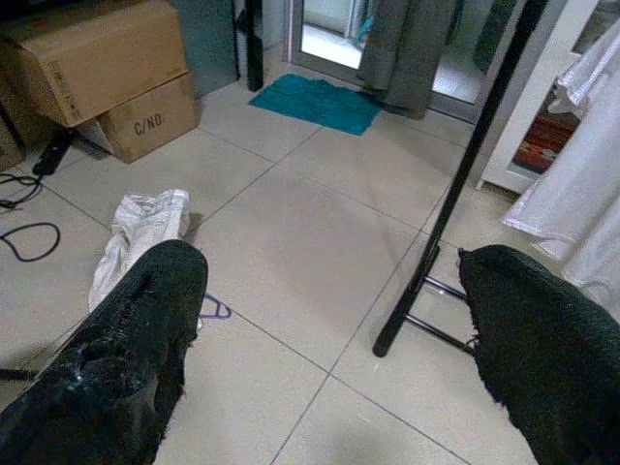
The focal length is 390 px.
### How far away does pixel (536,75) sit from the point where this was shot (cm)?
Estimated at 97.7 centimeters.

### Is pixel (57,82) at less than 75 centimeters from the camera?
no

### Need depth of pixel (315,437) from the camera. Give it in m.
Depth: 0.744 meters.

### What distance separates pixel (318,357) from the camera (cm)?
Roughly 84.7 centimeters from the viewpoint.

